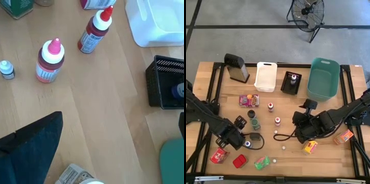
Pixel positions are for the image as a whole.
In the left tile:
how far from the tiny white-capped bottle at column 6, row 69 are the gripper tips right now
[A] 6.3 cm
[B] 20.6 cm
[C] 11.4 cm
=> [B] 20.6 cm
